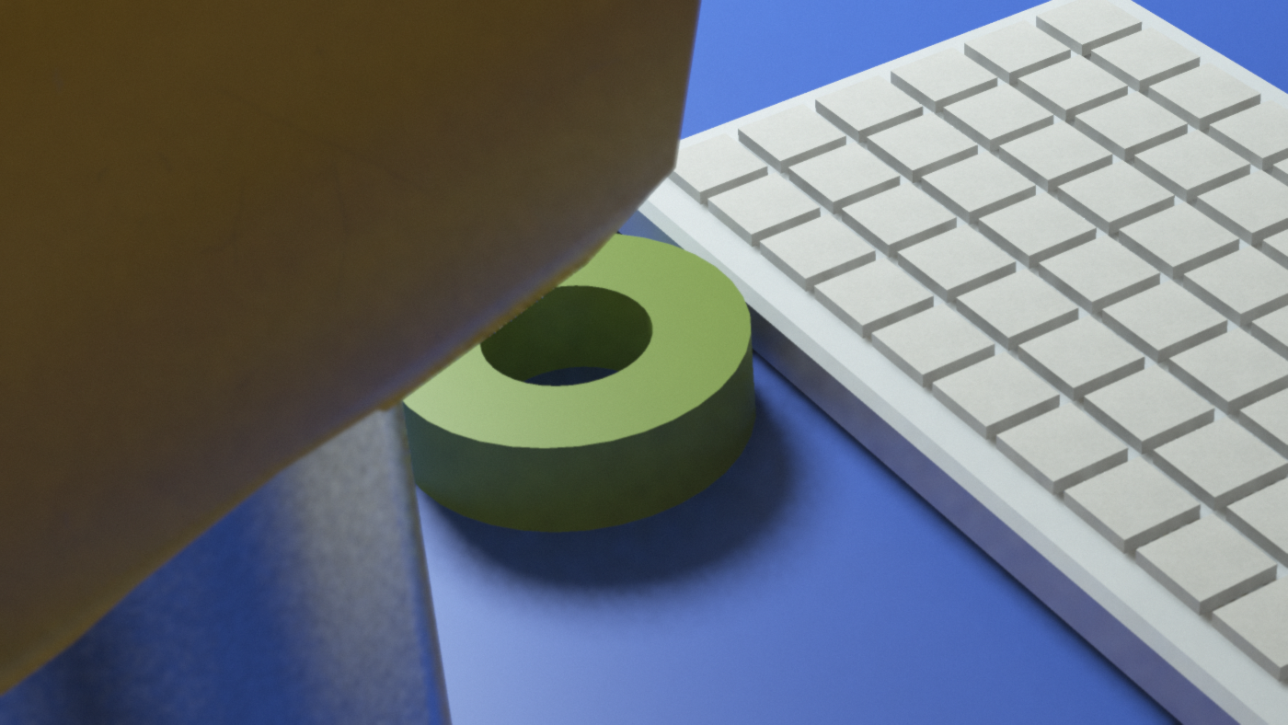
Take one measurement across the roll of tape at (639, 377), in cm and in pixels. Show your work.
Physical span ≈ 6.7 cm
Edge pixels: (463, 515), (742, 297)
Span in the image = √((742 − 463)² + (515 − 297)²) = 354 px
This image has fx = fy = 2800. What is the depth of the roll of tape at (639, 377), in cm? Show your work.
Distance from the camera = focal length × physical span / span in the image = 2800 × 6.7 / 354 = 53.0 cm
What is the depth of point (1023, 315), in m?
0.51
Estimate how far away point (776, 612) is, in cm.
47.7
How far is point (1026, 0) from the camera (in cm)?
64.3
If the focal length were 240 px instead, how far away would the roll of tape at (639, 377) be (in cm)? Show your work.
Distance from the camera = focal length × physical span / span in the image = 240 × 6.7 / 354 = 4.5 cm
